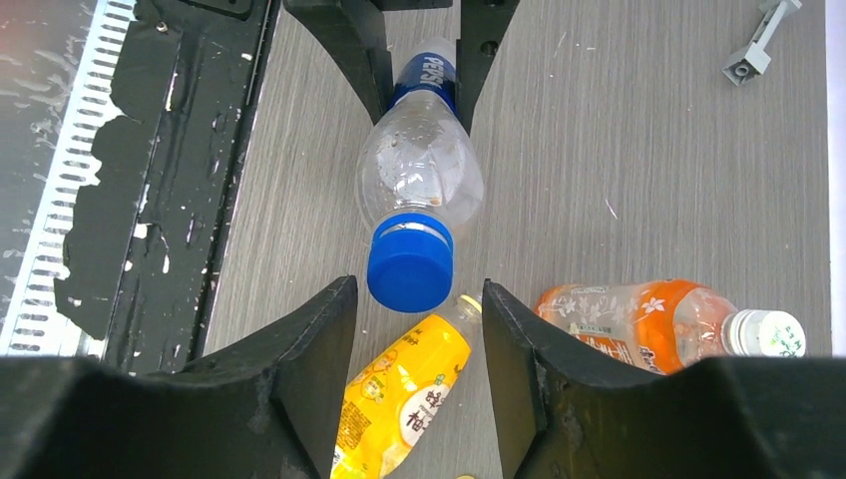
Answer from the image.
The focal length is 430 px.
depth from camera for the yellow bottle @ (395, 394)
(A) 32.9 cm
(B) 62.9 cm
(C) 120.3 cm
A
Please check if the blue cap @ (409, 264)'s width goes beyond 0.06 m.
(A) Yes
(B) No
B
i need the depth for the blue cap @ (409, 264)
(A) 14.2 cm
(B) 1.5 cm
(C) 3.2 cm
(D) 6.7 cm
A
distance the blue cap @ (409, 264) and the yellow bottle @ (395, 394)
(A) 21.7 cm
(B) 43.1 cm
A
